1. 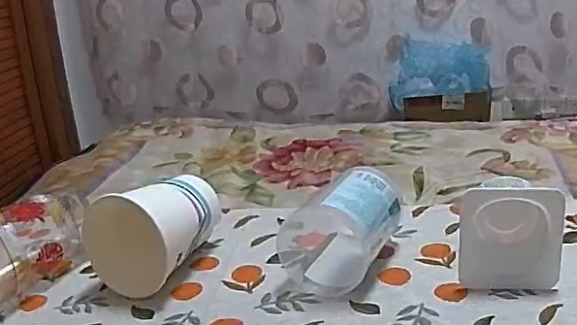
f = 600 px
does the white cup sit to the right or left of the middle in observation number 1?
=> left
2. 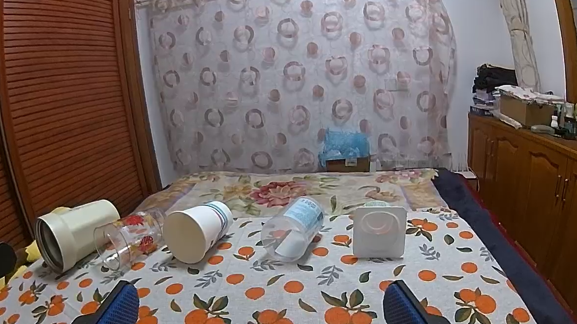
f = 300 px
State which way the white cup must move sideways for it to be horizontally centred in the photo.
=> right
